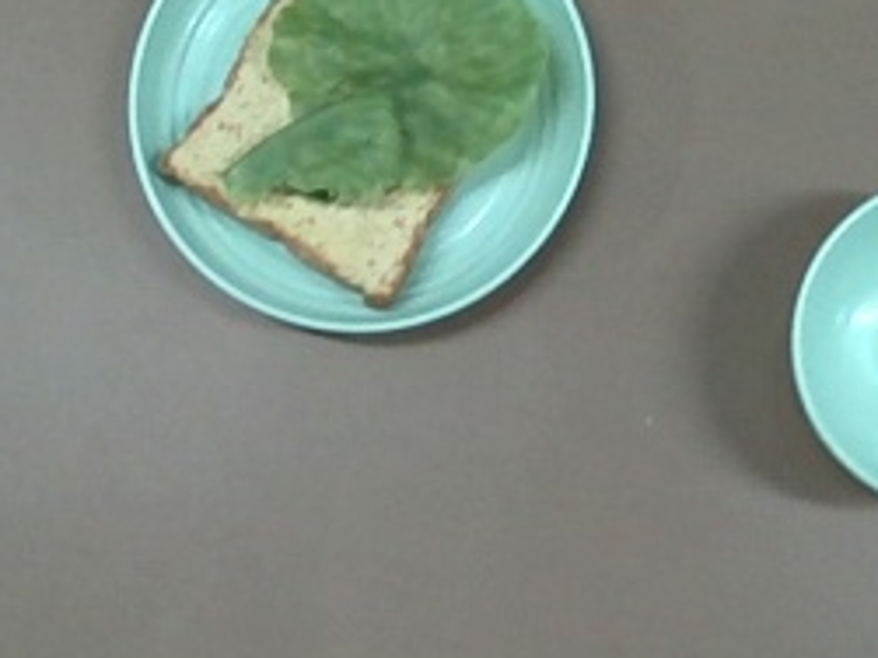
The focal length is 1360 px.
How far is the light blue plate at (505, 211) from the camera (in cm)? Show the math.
Physical span ≈ 19.9 cm
Edges: (131, 103), (592, 103)
Span in the image = 592 - 131 = 461 px
Distance from the camera = focal length * physical span / span in the image = 1360 * 19.9 / 461 = 58.7 cm
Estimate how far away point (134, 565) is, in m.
0.597
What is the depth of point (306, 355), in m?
0.598
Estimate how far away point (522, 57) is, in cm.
57.0
